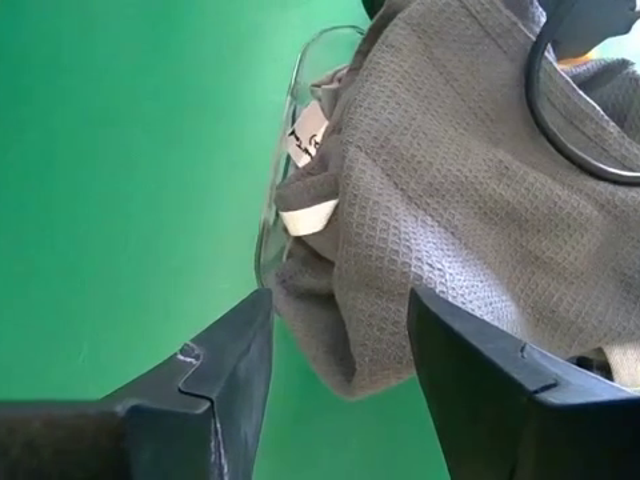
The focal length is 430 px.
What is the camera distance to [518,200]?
19.4 cm

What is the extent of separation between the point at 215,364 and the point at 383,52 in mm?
159

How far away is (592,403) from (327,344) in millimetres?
131

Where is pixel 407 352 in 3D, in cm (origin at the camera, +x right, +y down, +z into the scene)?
(2.8, 3.7, 14.1)

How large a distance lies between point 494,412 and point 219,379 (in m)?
0.043

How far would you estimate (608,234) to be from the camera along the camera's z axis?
0.651 ft

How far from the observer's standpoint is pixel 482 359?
0.071m

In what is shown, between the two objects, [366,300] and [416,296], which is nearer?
[416,296]

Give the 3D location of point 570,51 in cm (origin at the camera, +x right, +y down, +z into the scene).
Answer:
(13.6, -10.3, 23.6)

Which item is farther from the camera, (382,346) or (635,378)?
(635,378)

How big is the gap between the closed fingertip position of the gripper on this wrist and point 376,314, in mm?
41

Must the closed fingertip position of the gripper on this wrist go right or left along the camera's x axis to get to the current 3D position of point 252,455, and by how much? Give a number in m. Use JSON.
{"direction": "left", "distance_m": 0.021}

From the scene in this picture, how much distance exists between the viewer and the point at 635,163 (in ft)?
0.655

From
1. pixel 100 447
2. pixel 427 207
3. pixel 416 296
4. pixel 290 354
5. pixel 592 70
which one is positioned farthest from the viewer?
pixel 290 354

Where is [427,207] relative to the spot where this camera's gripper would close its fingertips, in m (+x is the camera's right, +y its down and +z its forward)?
(0.036, -0.032, 0.071)

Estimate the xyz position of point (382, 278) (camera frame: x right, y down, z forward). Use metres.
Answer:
(0.021, 0.013, 0.149)

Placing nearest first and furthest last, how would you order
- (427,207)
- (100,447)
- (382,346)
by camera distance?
(100,447) < (382,346) < (427,207)

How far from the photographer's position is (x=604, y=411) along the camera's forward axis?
0.155 feet

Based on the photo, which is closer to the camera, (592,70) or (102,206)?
(592,70)

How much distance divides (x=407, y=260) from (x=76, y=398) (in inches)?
9.39

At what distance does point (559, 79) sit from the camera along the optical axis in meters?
0.197

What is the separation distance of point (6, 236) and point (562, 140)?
0.343m

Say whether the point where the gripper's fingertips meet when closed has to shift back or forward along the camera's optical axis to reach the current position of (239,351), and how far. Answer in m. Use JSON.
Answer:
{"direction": "back", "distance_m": 0.038}

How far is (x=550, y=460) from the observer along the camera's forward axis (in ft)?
0.185

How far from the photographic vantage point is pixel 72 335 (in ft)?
0.915

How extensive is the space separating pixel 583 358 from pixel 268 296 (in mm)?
187

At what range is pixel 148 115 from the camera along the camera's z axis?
1.078 ft
